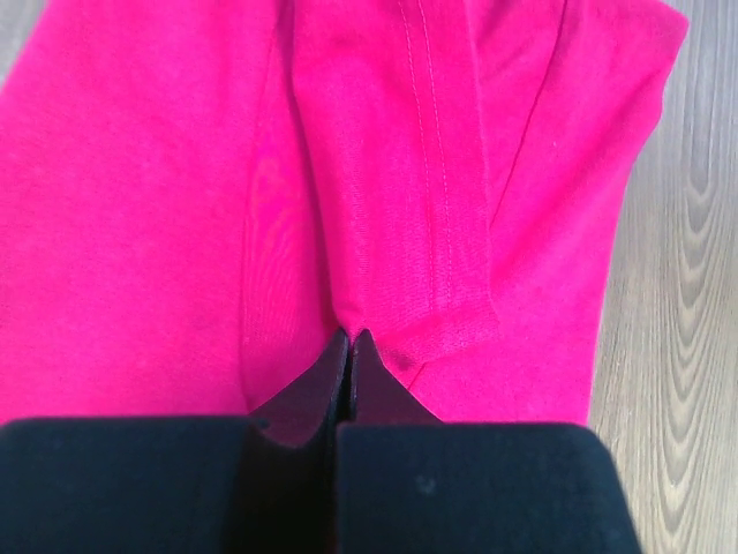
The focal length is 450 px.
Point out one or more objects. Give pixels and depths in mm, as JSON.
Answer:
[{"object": "t-shirt", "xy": [381, 173], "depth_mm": 157}]

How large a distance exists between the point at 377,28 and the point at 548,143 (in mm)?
88

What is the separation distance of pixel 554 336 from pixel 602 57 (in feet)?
0.438

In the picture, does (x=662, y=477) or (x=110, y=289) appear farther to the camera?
(x=662, y=477)

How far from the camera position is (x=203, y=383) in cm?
14.7

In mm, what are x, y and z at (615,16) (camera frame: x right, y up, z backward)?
(115, 126, -211)

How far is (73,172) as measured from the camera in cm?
14.2

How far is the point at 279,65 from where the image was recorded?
0.547 ft

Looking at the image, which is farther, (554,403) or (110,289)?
(554,403)

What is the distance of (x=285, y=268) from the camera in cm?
16.0

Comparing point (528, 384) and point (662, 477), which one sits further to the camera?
point (662, 477)

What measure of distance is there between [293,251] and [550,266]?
0.105 m

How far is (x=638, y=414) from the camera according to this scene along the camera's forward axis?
0.210m

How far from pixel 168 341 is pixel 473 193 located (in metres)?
0.116

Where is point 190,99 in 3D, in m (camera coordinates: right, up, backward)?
(-0.063, 0.064, -0.156)

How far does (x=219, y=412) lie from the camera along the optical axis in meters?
0.147

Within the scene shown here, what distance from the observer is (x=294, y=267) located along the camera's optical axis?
16.0 cm

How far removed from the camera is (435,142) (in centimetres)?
16.3
